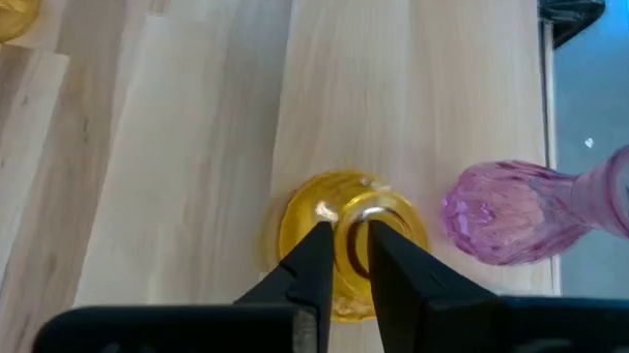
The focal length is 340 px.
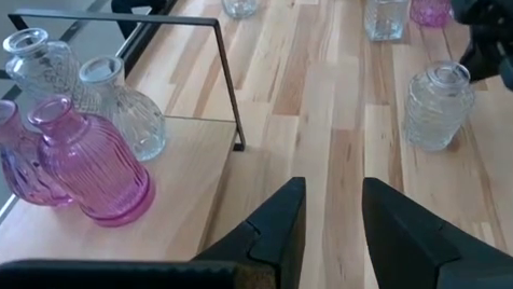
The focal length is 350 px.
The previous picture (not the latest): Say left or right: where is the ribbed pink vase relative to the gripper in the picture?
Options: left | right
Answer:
right
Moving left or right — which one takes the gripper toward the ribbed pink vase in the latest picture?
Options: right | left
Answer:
left
